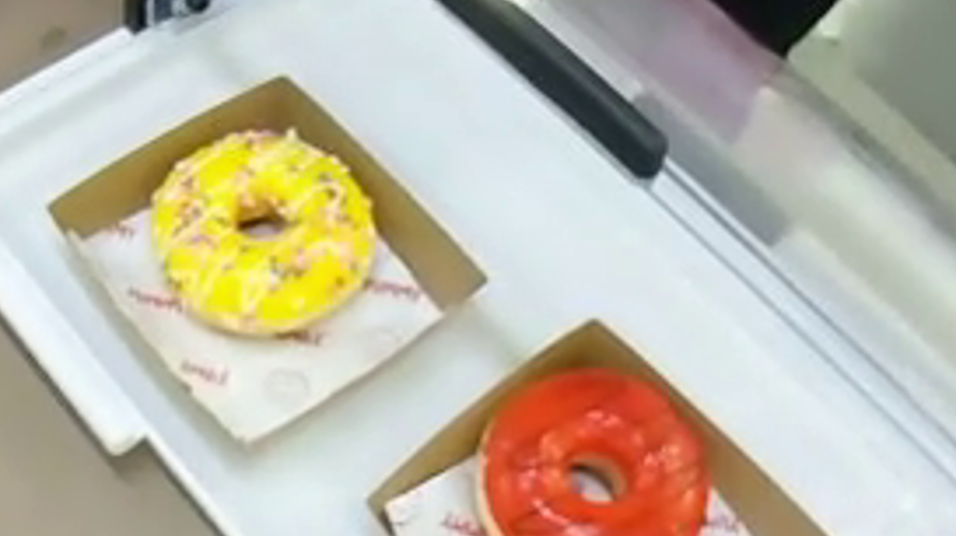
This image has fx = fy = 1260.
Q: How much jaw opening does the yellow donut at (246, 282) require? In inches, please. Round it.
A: 4
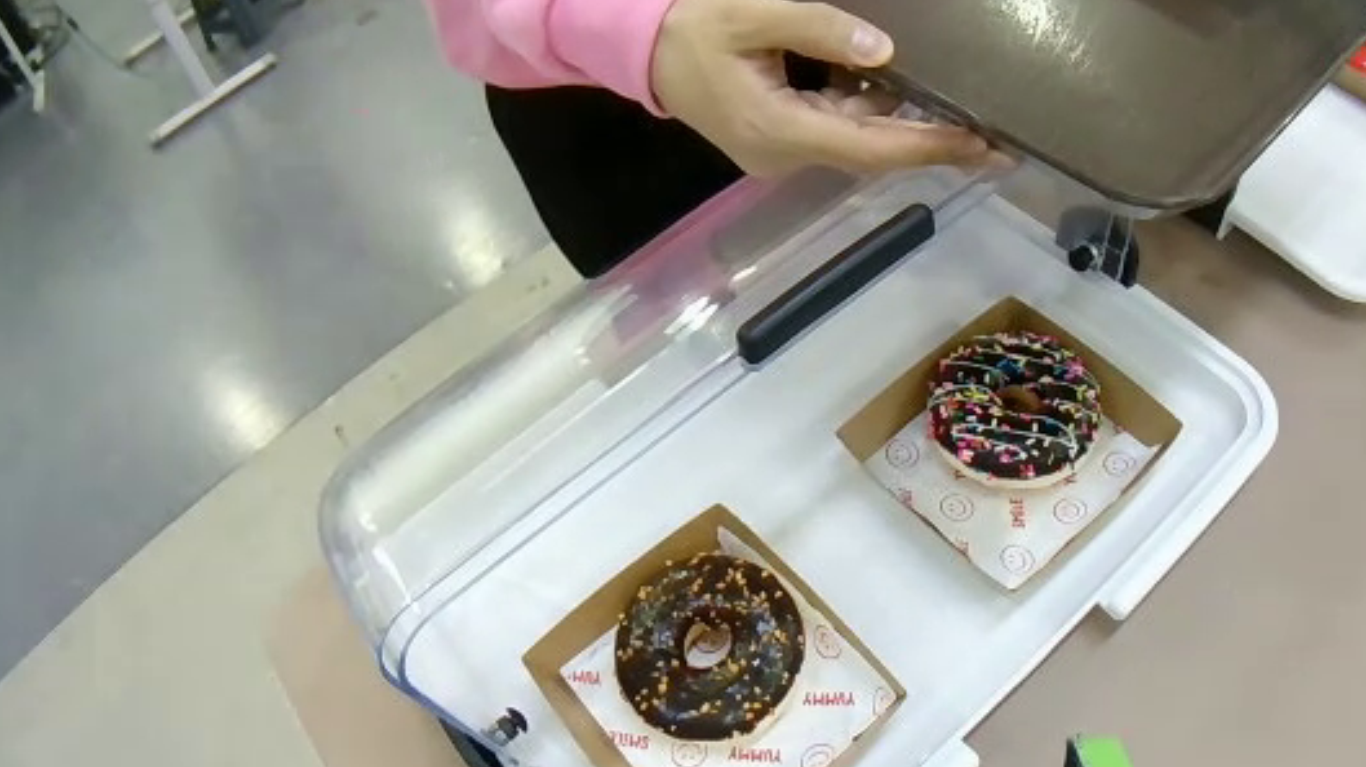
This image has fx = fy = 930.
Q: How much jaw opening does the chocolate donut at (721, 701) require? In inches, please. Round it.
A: 4
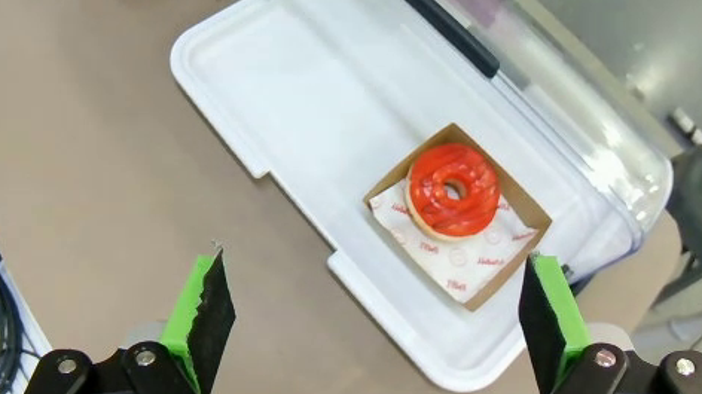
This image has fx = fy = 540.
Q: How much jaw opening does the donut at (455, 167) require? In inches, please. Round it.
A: 4
